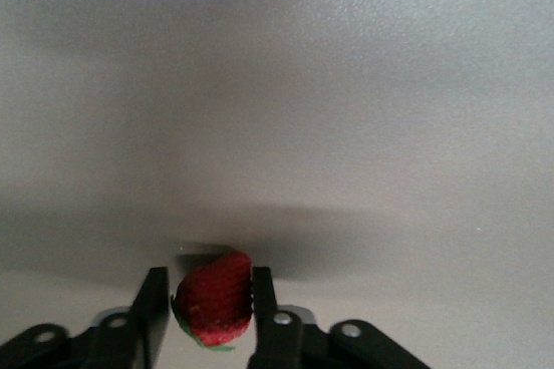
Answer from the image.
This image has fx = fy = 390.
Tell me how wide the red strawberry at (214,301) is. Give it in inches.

I'd put it at 1.1 in.

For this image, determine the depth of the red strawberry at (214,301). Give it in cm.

Somewhere near 14.0 cm.

